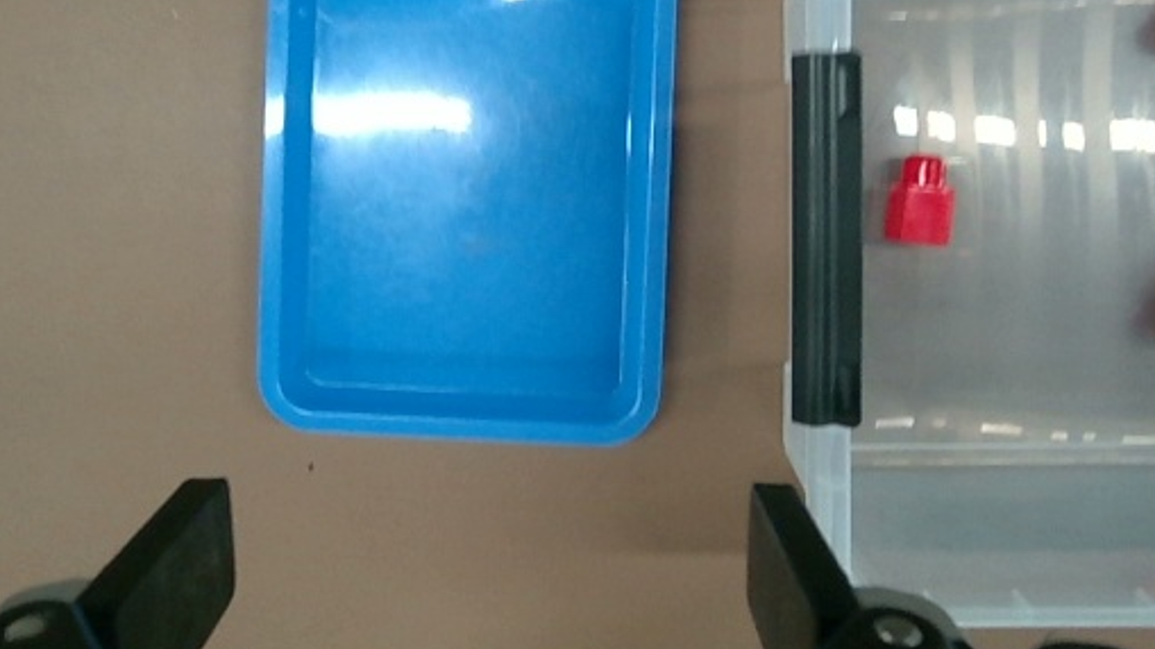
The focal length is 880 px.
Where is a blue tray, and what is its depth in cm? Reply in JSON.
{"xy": [464, 221], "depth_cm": 59.7}
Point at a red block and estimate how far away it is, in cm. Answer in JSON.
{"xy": [924, 203], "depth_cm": 55.5}
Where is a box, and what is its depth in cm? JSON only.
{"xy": [1015, 454], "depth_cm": 59.3}
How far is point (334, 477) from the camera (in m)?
0.60
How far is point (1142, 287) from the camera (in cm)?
58.7
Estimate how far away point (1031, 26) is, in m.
0.58
